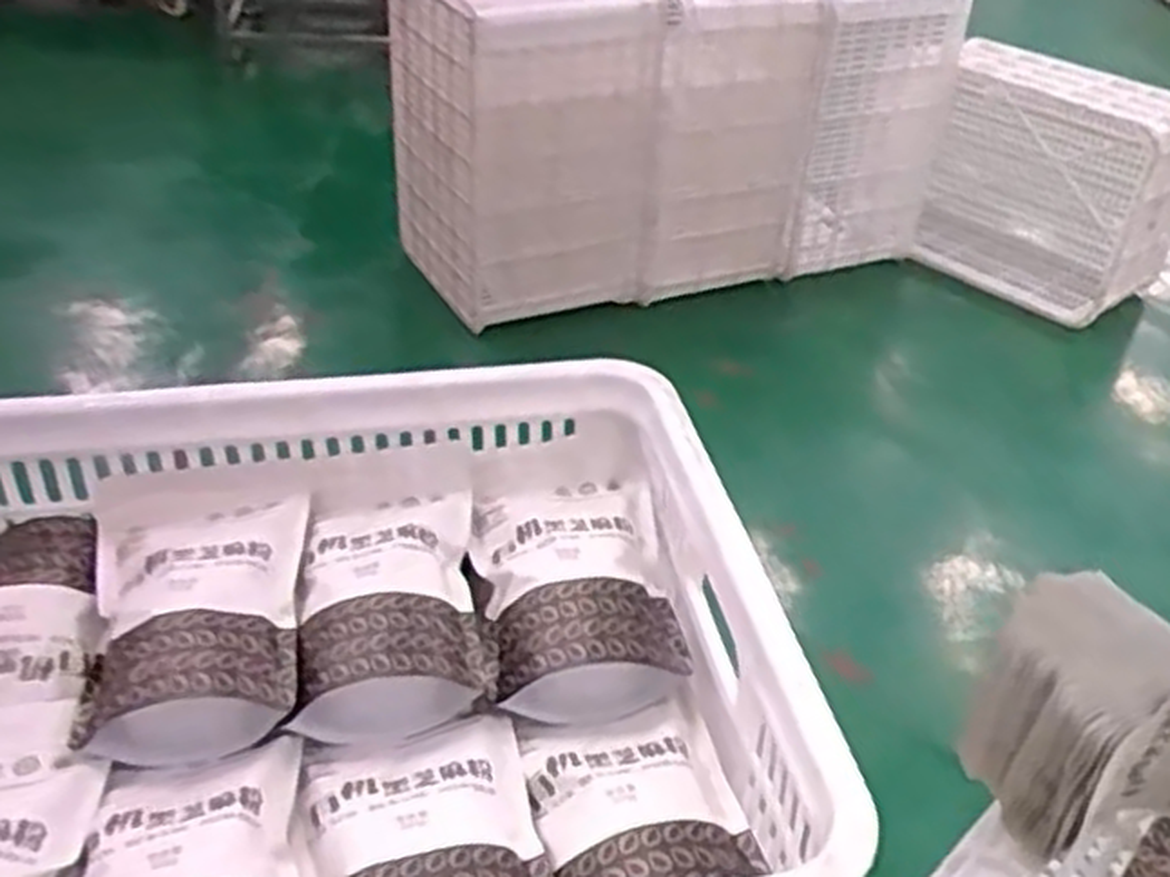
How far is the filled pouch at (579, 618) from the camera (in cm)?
70.1
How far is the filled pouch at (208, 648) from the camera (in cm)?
67.0
